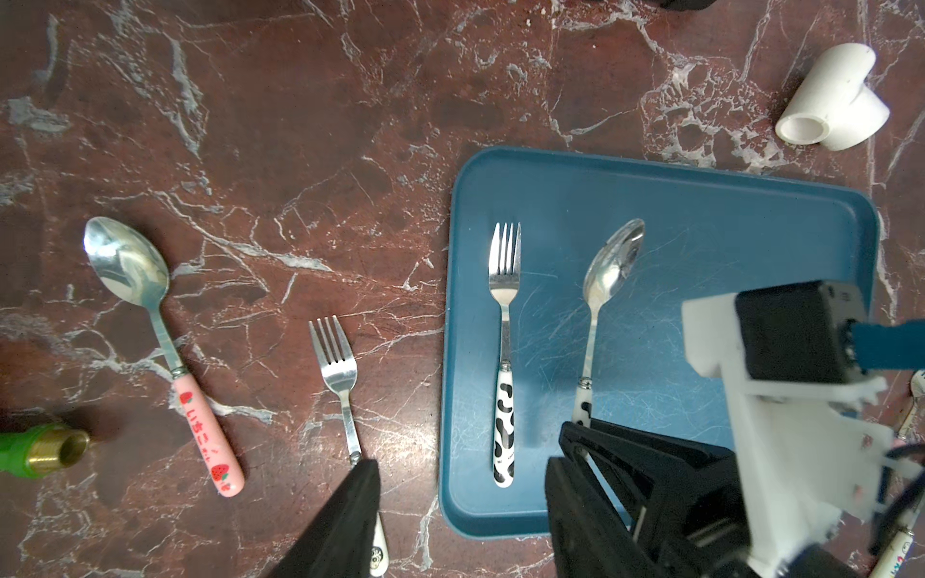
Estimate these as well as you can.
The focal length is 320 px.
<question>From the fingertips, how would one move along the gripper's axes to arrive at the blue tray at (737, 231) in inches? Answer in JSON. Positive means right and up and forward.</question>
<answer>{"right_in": 9.1, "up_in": 0.2, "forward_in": 7.8}</answer>
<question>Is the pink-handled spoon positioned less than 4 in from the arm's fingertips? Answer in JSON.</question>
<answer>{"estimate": false}</answer>
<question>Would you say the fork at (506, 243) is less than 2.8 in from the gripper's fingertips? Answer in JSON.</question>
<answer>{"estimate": false}</answer>
